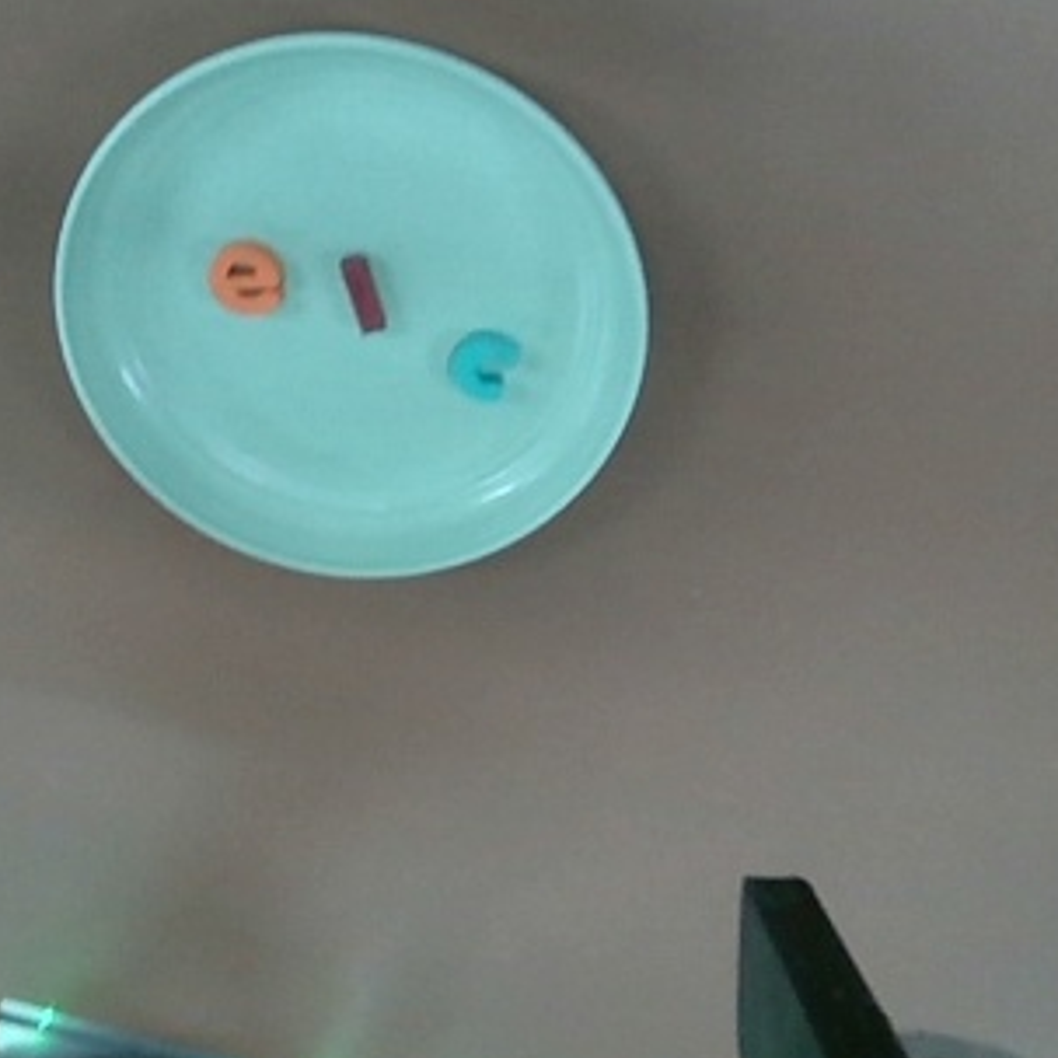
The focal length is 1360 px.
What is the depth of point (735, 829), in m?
0.581
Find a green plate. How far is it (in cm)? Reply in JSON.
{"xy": [322, 445], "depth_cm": 49.5}
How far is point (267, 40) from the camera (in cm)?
40.3
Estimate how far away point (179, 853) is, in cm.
61.4
